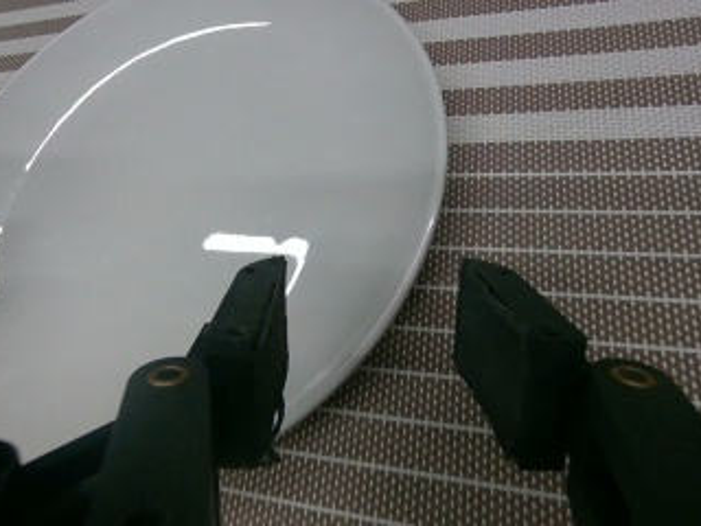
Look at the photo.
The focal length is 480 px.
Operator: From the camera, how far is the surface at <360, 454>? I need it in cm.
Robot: 12.9 centimeters.
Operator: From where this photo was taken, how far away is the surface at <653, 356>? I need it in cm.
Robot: 12.1 centimeters.
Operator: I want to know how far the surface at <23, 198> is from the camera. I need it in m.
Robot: 0.192 meters.
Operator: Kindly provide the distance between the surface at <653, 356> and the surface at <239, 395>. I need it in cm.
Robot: 10.6 centimeters.
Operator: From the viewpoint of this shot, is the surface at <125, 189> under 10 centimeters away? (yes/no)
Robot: No.
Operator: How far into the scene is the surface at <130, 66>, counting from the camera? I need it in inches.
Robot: 8.3 inches.
